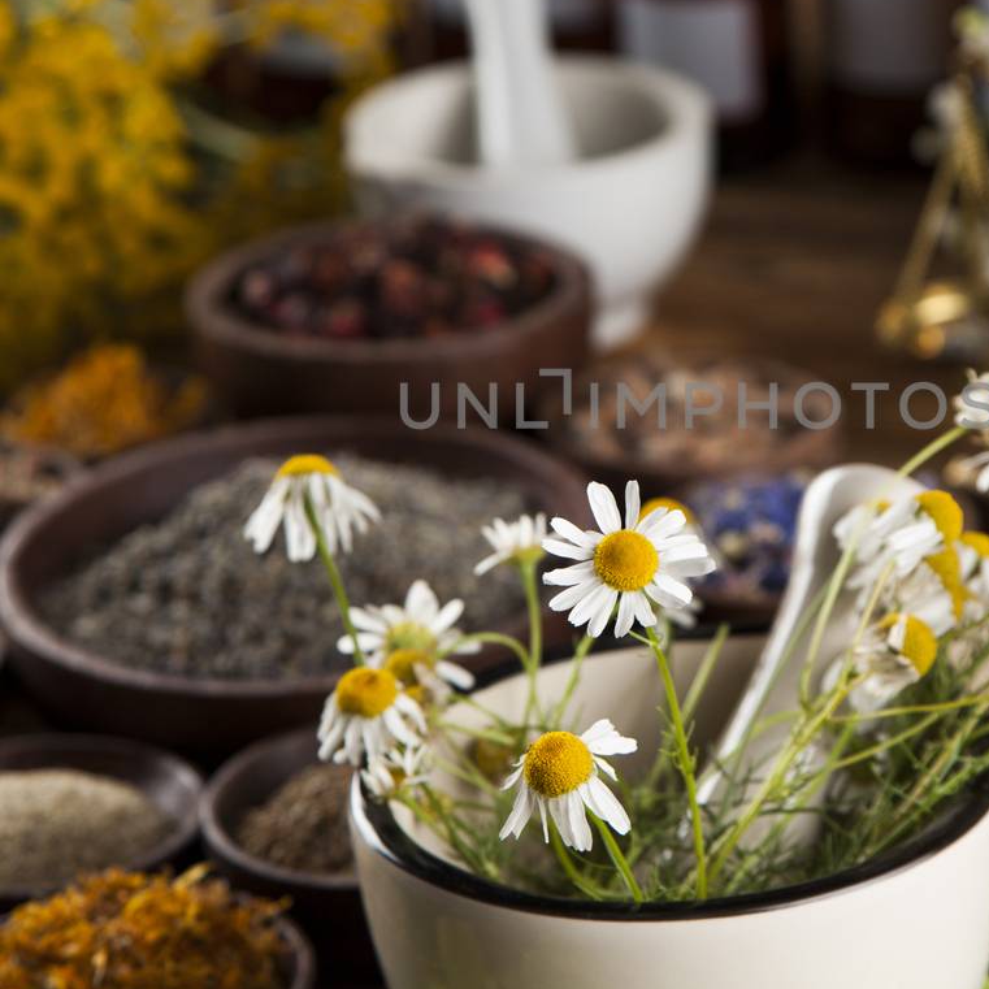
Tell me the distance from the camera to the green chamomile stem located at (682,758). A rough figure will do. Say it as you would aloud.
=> Twenty-four inches.
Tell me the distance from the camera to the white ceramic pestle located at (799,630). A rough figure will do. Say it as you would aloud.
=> Twenty-seven inches.
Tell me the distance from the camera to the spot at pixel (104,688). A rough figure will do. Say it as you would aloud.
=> Thirty inches.
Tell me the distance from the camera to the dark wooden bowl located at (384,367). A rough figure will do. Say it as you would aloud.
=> Thirty-four inches.
